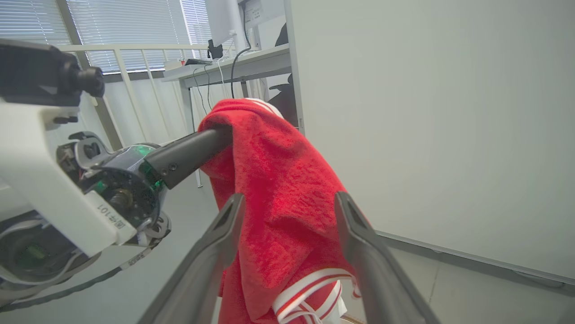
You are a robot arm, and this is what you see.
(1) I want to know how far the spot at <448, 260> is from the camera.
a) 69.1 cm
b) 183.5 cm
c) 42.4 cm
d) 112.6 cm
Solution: a
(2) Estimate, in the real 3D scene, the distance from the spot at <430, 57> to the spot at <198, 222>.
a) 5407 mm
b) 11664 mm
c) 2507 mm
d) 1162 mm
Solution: d
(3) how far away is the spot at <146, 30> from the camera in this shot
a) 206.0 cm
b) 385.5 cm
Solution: a
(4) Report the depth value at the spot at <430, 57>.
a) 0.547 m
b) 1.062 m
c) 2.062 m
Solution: a
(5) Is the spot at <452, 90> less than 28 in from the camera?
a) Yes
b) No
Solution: a
